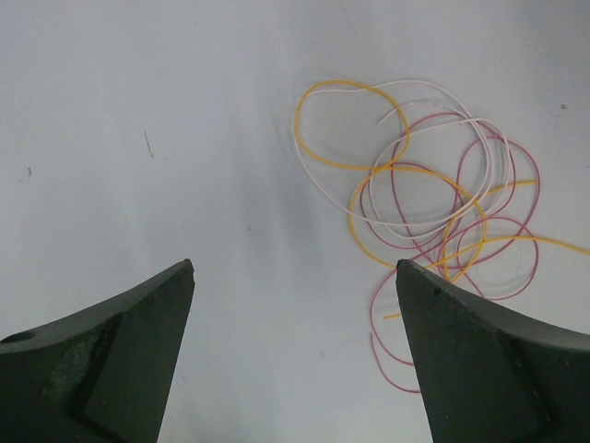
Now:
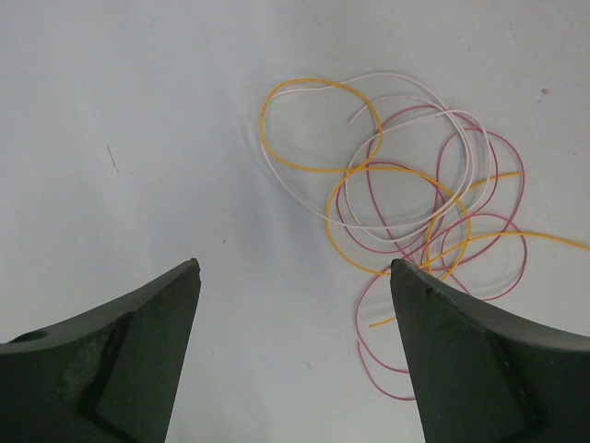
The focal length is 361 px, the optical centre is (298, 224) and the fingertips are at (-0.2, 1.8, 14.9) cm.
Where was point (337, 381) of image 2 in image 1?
[349, 371]
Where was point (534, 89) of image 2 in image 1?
[554, 104]
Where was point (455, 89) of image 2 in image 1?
[480, 99]
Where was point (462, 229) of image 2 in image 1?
[478, 230]
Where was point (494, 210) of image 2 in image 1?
[510, 215]
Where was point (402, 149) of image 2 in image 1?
[426, 152]
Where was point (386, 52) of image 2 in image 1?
[418, 60]
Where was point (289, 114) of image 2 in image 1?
[322, 113]
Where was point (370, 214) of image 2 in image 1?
[391, 211]
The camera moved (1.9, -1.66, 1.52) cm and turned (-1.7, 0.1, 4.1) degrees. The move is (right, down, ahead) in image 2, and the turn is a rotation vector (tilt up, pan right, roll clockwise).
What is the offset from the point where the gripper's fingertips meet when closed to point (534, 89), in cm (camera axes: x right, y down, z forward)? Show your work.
In image 1: (554, 104)
Lens distortion: small
Corrected for the turn = (554, 104) rotated by (1.7, -0.1, -4.1) degrees = (546, 74)
Disparity in y = 74 - 89 = -15 px
Pixels from centre = 74 - 224 = -150 px
Depth = (focal length * move down - pixels from centre * move ahead) / disparity = (361 * (-1.66) - (-150) * 1.52) / (-15) = (-599.26 - (-228)) / (-15) = -371.26 / (-15) = 24.8 cm
Right of the camera ~ 16.5 cm
Down from the camera ~ -9.3 cm
From the fingertips = (right, down, depth) - fingertips = (16.5, -9.3, 24.8) - (-0.2, 1.8, 14.9) = (16.7, -11.1, 9.9) cm
Is that point where the fingertips would close? no
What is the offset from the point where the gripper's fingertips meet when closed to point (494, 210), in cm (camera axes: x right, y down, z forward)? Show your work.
In image 1: (510, 215)
Lens distortion: small
Corrected for the turn = (510, 215) rotated by (1.7, -0.1, -4.1) degrees = (508, 189)
Disparity in y = 189 - 210 = -21 px
Pixels from centre = 189 - 224 = -35 px
Depth = (focal length * move down - pixels from centre * move ahead) / disparity = (361 * (-1.66) - (-35) * 1.52) / (-21) = (-599.26 - (-53.2)) / (-21) = -546.06 / (-21) = 26.0 cm
Right of the camera ~ 14.3 cm
Down from the camera ~ -1.0 cm
From the fingertips = (right, down, depth) - fingertips = (14.3, -1.0, 26.0) - (-0.2, 1.8, 14.9) = (14.5, -2.8, 11.1) cm
Is that point where the fingertips would close? no
